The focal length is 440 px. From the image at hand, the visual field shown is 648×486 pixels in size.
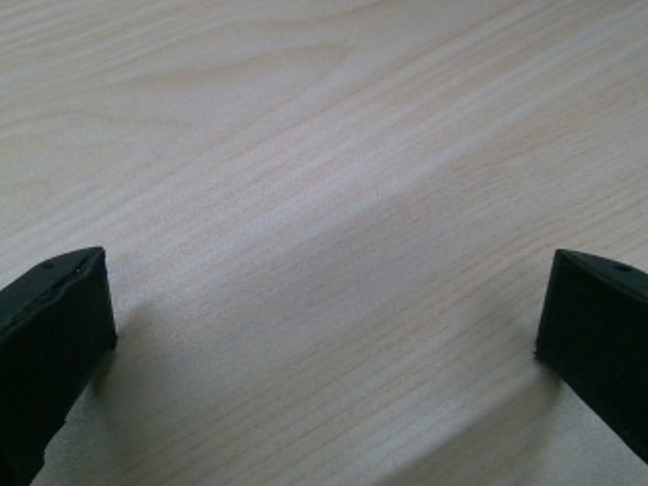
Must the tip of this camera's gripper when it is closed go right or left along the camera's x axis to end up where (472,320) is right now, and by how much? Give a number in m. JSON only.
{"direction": "right", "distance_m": 0.035}

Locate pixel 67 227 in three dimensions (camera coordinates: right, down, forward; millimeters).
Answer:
(-65, -4, 106)

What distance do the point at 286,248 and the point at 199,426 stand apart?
4.5cm

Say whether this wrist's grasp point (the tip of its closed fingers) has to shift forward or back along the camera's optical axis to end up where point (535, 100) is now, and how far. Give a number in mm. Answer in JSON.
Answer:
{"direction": "forward", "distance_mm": 21}

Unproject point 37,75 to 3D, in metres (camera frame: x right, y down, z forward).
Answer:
(-0.088, -0.051, 0.126)

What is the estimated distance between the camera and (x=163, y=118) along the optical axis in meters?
0.123

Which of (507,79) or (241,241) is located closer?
(241,241)

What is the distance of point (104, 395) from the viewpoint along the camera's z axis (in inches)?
3.57

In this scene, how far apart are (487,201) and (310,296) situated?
5.3 centimetres

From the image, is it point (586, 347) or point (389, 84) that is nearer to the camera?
point (586, 347)

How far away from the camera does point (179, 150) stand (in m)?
0.119

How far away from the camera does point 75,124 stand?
0.393ft

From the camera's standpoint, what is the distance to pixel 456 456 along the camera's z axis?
92 millimetres

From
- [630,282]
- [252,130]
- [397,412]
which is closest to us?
[630,282]

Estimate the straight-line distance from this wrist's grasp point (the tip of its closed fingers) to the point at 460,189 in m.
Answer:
0.043

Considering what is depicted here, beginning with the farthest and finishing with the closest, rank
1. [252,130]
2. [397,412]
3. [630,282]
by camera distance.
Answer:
[252,130] → [397,412] → [630,282]

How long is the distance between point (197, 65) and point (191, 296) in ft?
0.244

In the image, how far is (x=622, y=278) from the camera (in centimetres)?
7.6

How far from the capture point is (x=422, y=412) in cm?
9.5

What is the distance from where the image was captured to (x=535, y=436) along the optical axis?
0.095m

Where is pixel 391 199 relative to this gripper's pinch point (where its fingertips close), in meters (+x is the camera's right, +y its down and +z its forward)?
(0.018, -0.019, 0.003)

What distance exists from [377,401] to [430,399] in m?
0.011

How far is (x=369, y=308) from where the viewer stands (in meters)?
0.104

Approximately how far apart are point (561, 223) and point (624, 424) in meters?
0.056

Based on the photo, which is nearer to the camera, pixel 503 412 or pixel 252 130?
pixel 503 412

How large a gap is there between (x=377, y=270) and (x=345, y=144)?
0.038 m

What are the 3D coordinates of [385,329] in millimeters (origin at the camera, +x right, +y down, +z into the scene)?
(14, 20, 102)
